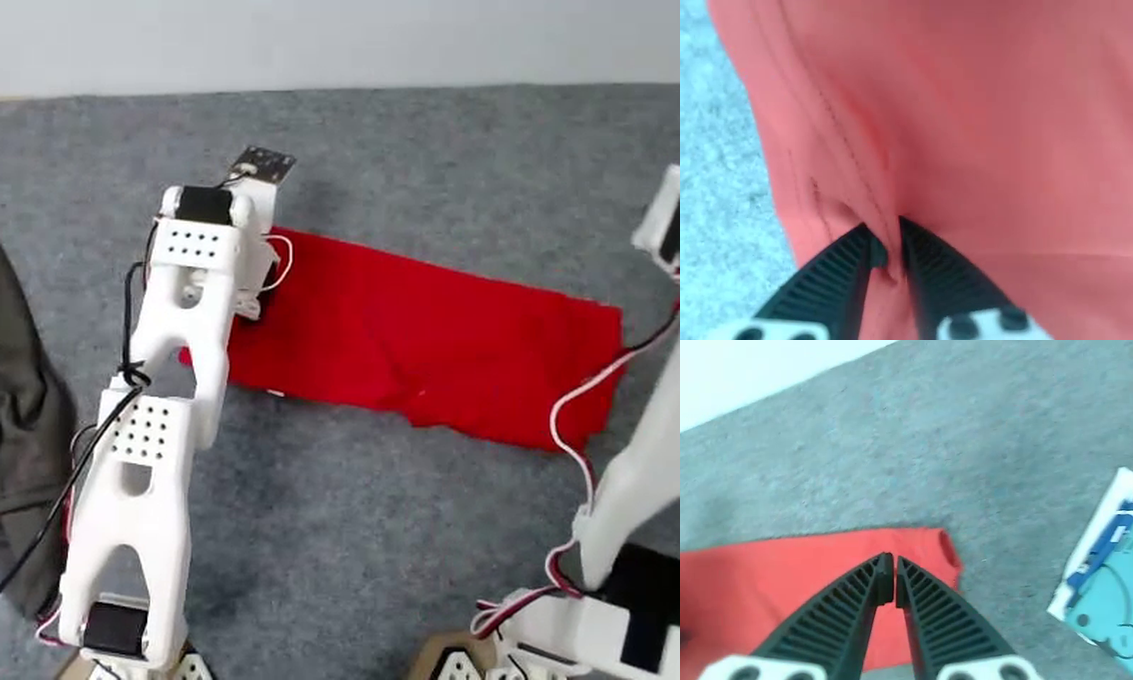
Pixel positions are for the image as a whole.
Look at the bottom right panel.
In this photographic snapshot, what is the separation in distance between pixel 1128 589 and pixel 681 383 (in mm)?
525

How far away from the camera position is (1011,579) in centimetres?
33.3

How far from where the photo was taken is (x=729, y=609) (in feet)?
1.176

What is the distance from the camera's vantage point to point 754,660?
74 mm

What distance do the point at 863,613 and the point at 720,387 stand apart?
425mm

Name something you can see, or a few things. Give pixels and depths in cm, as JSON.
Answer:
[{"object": "blue-and-white printed sheet", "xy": [1104, 582], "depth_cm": 28.1}]

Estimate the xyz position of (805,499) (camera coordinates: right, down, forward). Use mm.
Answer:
(-118, -12, 388)

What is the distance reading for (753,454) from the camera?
1.363 ft

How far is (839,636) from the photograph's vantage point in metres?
0.088

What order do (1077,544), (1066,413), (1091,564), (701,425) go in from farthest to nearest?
1. (701,425)
2. (1066,413)
3. (1077,544)
4. (1091,564)

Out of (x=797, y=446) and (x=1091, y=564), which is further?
(x=797, y=446)

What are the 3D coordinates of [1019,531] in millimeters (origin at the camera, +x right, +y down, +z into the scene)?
(120, 23, 346)

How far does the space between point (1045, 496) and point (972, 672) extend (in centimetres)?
31.8

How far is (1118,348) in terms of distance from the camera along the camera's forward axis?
0.396m

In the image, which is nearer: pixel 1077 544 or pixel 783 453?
pixel 1077 544

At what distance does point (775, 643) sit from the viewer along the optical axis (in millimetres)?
82

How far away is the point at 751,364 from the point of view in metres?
0.408

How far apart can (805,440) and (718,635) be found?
0.786 ft
